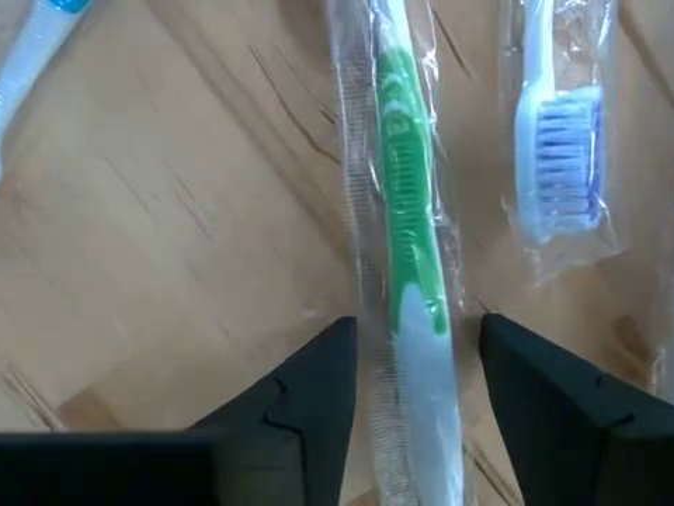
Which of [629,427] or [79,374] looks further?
[79,374]

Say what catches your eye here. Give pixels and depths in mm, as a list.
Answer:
- green-and-white toothbrush (406, 283): 88 mm

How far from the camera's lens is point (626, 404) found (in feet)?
0.194

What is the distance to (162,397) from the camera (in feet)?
0.367

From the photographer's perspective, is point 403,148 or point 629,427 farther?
point 403,148

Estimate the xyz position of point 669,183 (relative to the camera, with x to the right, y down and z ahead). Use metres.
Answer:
(0.072, -0.015, 0.092)

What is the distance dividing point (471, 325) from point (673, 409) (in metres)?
0.047

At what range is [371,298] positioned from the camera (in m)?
0.103

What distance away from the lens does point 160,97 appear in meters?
0.101

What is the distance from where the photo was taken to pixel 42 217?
0.353ft

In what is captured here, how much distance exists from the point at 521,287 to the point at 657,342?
0.034 m

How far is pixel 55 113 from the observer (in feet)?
0.340

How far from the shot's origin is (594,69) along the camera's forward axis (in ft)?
0.291

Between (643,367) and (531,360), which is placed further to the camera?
(643,367)

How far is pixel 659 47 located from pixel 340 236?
3.09 inches

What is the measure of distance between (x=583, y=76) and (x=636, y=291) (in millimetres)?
49

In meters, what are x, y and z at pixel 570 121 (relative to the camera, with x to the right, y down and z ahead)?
(0.044, -0.025, 0.082)

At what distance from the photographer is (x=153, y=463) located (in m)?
0.036
